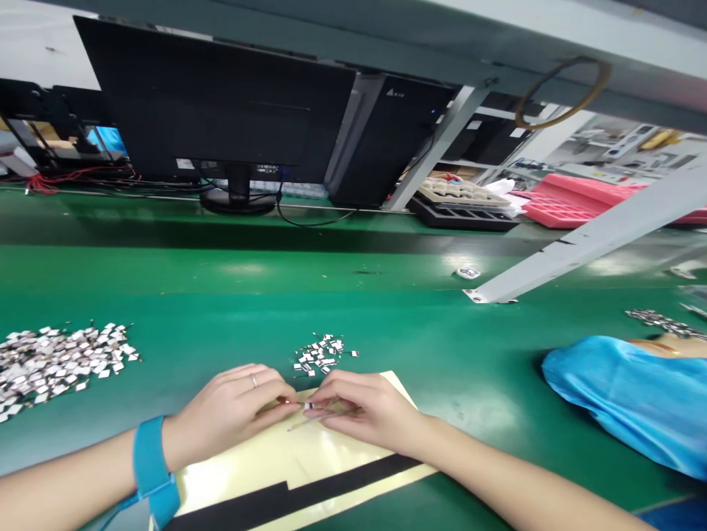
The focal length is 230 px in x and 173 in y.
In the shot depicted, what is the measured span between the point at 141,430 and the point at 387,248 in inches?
24.36

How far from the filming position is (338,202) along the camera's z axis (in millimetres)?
699

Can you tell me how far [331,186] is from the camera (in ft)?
2.304

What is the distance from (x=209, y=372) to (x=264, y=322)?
0.334 ft

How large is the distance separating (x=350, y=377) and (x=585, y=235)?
40.6 cm

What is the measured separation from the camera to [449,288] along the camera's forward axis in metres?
0.513

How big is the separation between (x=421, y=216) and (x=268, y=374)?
703 mm

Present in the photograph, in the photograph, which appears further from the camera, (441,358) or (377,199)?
(377,199)

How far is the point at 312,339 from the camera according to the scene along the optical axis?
30.4 cm

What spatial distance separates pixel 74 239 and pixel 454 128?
1.009 m

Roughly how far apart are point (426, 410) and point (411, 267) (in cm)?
33.1

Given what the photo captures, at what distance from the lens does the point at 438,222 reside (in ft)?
2.427

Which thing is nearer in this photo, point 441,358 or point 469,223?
point 441,358

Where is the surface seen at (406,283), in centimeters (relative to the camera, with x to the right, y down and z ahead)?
(9.4, 4.8, 48.7)

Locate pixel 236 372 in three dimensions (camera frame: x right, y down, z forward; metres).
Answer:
(-0.110, 0.135, 0.193)

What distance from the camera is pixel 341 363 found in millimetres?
293

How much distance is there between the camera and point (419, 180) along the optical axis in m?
0.694

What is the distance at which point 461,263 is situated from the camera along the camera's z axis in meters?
0.614

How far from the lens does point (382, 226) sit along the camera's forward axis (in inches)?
27.53

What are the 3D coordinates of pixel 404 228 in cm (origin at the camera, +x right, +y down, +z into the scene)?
(13.3, -13.9, 72.3)
